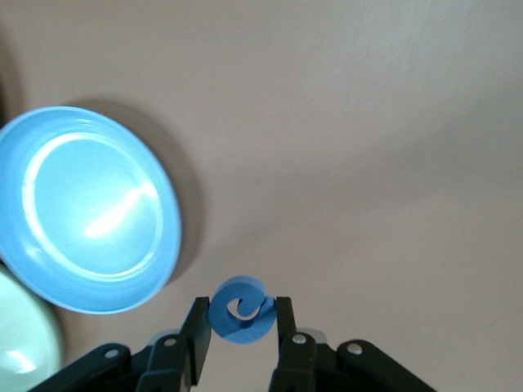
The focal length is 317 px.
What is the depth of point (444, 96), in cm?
23.8
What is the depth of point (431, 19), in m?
0.227
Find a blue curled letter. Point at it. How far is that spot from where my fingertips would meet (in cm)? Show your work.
Where the fingertips would meet: pixel (242, 312), depth ~ 16.4 cm
Blue curled letter: pixel (243, 310), depth ~ 14.7 cm
Ahead = object depth - fingertip depth = 14.7 - 16.4 = -1.7 cm
Right of the fingertips ~ 0.1 cm
Down from the fingertips ~ -0.7 cm
Straight-line distance = sqrt(ahead**2 + right**2 + down**2) = sqrt((-1.7)**2 + 0.1**2 + (-0.7)**2) = 1.8 cm
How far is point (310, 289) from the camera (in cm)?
29.1
